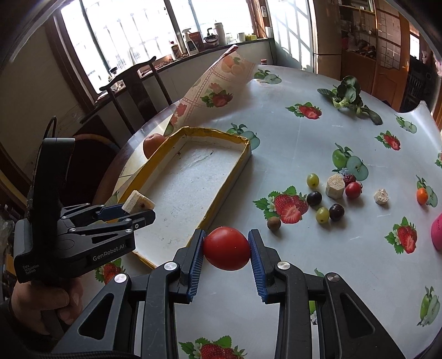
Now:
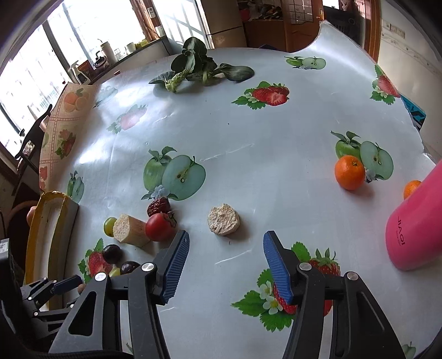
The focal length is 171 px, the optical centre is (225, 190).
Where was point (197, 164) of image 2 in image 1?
[364, 165]
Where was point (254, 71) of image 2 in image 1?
[382, 120]
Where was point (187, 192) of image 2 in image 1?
[361, 178]
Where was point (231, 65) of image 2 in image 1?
[369, 108]
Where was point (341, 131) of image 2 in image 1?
[419, 176]
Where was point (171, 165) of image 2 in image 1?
[352, 159]
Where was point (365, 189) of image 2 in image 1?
[425, 207]
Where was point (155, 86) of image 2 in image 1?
[320, 95]
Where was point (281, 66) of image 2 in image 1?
[394, 122]
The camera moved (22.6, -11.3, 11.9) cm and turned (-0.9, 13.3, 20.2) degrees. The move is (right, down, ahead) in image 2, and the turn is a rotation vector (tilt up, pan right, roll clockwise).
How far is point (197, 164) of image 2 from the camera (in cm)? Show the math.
In image 1: (364, 165)
Lens distortion: too large to triangulate
Depth by eye ≈ 20.8 cm
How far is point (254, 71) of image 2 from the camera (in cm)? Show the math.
In image 1: (382, 120)
Lens distortion: too large to triangulate
Depth by eye ≈ 27.2 cm
